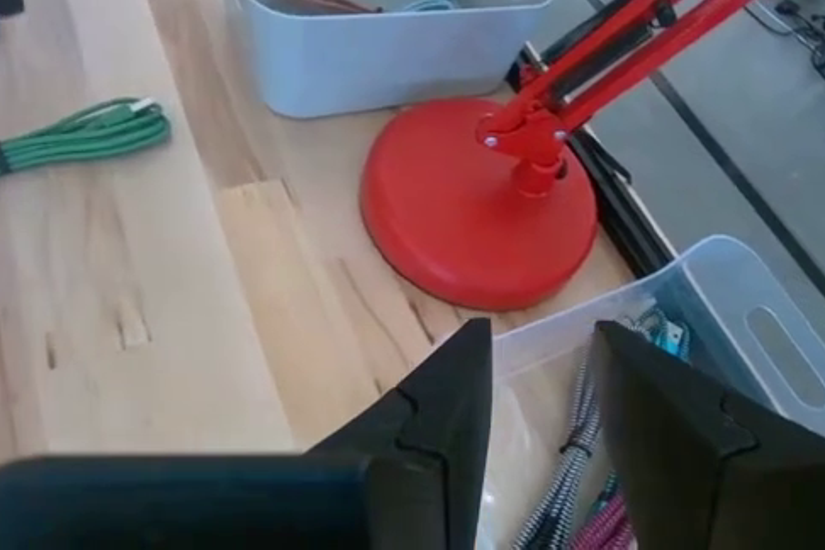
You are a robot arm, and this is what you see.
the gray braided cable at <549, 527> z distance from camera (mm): 247
